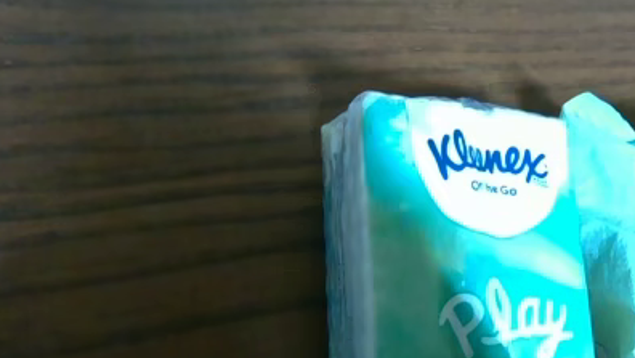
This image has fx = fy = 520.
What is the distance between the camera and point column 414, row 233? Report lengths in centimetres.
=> 8.5 centimetres
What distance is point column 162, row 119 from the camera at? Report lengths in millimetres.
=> 114 millimetres
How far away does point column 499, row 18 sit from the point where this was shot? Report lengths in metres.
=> 0.144 metres
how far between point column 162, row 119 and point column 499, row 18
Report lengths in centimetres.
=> 9.4 centimetres
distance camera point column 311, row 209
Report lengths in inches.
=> 4.6 inches
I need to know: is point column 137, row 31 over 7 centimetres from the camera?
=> yes
